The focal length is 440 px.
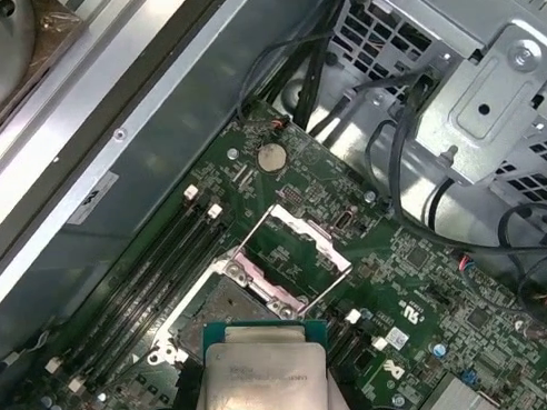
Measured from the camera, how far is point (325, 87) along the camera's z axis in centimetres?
34.0

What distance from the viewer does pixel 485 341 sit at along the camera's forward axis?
311mm

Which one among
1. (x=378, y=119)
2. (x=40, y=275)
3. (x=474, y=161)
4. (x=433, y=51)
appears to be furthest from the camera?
(x=378, y=119)

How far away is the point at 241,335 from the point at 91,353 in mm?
185

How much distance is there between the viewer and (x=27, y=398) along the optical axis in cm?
28.9

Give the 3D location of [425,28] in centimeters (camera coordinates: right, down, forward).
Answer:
(8.2, -9.6, 24.6)

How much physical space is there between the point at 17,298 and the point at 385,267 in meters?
0.229

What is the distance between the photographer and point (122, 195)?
0.743 feet

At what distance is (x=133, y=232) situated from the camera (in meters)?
0.299

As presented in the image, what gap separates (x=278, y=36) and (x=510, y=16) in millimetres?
130

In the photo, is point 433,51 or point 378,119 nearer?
point 433,51

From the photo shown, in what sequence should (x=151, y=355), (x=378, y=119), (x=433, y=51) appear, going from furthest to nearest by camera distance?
(x=378, y=119), (x=151, y=355), (x=433, y=51)

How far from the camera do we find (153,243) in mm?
303

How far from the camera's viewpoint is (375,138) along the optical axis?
32.3 centimetres

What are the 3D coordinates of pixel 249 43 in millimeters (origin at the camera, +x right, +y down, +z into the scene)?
(-13, -83, 229)

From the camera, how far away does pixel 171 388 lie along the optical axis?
29.6 cm

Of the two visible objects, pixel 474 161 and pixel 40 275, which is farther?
pixel 474 161

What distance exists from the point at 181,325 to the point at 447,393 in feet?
0.603

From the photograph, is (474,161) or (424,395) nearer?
(474,161)

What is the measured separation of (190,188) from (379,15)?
156 millimetres

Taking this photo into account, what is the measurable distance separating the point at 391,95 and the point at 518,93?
0.100 m

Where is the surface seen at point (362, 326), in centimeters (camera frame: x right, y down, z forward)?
(5.8, 7.9, 28.9)

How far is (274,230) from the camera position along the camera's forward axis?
0.310 m
